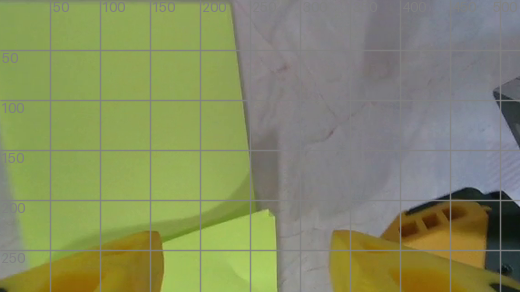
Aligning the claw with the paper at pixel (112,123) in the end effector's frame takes 4.9 cm left and 1.2 cm up.
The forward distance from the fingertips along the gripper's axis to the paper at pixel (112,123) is 4.8 cm.
